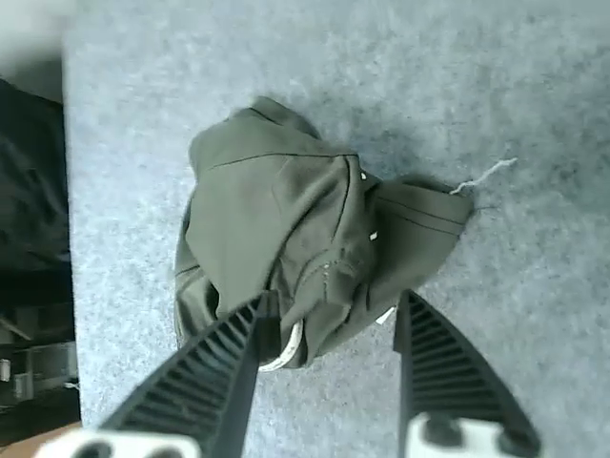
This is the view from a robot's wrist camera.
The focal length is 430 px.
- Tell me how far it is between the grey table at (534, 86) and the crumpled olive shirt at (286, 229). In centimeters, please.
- 13.8 centimeters
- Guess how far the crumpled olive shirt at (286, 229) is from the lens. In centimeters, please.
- 18.9 centimeters
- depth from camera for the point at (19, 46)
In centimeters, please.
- 55.2 centimeters
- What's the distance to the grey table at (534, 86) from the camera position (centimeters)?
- 20.7 centimeters
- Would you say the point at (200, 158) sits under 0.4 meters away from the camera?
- Yes
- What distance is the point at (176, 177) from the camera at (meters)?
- 0.350 meters
